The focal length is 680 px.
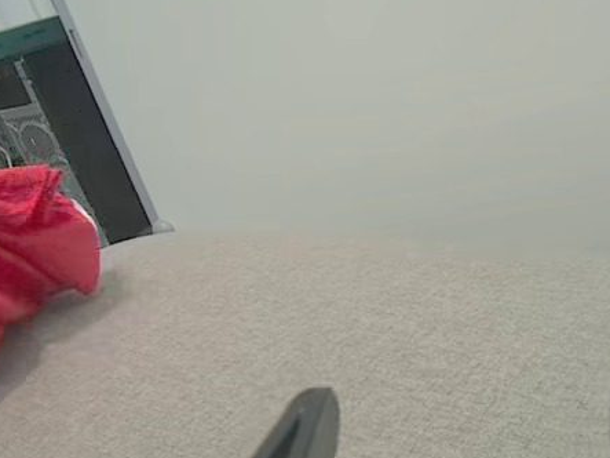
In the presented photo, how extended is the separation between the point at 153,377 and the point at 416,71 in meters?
0.460

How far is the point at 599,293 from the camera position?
12.27 inches

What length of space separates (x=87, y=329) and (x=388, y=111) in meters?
0.415

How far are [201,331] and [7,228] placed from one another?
5.18 inches

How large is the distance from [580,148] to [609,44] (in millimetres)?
95

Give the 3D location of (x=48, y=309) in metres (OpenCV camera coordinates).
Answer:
(-0.165, 0.056, 0.492)

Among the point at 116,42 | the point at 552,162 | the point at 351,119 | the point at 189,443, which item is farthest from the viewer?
the point at 116,42

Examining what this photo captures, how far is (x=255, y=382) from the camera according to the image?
12.25 inches

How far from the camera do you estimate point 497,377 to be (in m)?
0.260

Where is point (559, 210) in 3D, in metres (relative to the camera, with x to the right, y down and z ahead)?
(0.251, -0.023, 0.655)

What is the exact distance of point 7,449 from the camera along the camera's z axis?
32.5 cm

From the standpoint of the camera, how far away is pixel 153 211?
1.082 metres

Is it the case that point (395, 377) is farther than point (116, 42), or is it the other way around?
point (116, 42)

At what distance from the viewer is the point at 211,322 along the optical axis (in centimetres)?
39.1

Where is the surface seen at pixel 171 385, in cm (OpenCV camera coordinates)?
(-6.2, 7.4, 33.2)

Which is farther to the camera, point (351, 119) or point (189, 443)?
point (351, 119)

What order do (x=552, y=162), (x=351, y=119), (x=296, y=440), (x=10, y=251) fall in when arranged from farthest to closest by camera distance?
(x=351, y=119), (x=552, y=162), (x=10, y=251), (x=296, y=440)

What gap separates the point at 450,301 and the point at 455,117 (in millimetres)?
389

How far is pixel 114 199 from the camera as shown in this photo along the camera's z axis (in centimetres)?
177.9

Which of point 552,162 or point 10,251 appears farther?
point 552,162

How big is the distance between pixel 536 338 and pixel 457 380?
0.147 feet

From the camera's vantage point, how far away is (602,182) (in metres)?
0.613

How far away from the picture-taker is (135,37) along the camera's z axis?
93.8 cm
